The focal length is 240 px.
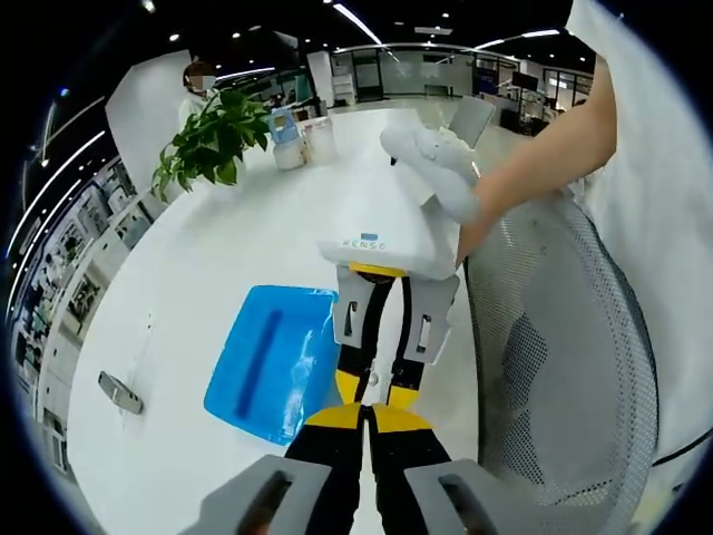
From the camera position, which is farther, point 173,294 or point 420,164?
point 173,294

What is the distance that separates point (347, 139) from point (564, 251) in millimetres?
846

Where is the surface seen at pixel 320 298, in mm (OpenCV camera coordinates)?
(-54, 10, 258)

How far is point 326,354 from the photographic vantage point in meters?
0.24

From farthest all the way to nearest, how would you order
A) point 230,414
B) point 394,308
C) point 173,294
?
point 173,294 > point 394,308 > point 230,414

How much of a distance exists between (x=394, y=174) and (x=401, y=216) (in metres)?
0.02

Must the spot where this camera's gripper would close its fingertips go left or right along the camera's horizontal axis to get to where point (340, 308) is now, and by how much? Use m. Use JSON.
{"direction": "left", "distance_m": 0.024}

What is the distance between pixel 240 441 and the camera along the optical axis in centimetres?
20.0

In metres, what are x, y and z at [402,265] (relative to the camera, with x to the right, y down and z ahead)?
(0.014, -0.009, 0.093)

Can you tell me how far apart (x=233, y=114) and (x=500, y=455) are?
2.665 ft

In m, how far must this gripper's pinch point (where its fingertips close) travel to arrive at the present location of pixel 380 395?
0.12

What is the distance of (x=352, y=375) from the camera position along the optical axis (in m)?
0.17

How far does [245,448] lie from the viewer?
19.5 centimetres

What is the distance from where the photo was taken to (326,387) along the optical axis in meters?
0.23

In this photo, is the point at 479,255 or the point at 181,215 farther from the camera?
the point at 181,215

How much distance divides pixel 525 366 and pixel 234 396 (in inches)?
13.14

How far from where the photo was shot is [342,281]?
166 millimetres

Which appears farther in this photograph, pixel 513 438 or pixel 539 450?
pixel 513 438

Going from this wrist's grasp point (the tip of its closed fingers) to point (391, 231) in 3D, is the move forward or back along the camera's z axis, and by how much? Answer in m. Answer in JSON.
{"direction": "back", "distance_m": 0.025}

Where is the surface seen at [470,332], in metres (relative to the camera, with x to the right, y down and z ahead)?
(0.120, 0.051, 0.256)

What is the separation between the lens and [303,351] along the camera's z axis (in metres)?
0.27

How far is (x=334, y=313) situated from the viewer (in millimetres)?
172

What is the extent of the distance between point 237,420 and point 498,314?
323 millimetres

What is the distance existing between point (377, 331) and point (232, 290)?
0.953ft

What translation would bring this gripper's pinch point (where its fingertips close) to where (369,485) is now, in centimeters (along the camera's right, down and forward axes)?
(-0.3, 13.2, 5.3)

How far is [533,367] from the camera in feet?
0.65

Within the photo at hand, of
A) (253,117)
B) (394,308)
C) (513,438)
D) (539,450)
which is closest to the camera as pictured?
(539,450)
